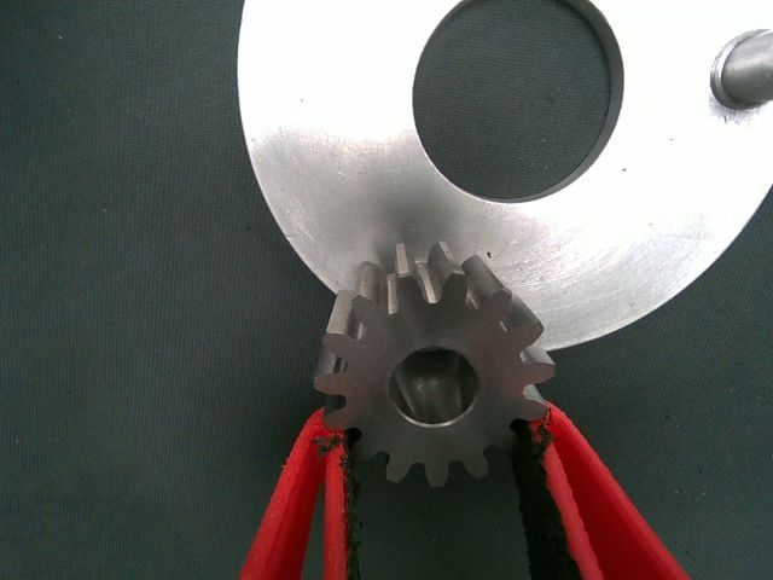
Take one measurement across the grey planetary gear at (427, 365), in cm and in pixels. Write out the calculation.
Real size ~ 3.5 cm
Opposite edges: (360, 430), (507, 290)
Apparent size = sqrt((507 - 360)**2 + (430 - 290)**2) = 203 px
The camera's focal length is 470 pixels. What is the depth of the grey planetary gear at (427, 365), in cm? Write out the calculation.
Distance = focal length * real size / apparent size = 470 * 3.5 / 203 = 8.1 cm
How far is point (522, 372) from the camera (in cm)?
7.9
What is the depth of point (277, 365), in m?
0.140
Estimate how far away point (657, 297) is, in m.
0.125
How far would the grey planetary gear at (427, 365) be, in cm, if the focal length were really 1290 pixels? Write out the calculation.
Distance = focal length * real size / apparent size = 1290 * 3.5 / 203 = 22.2 cm
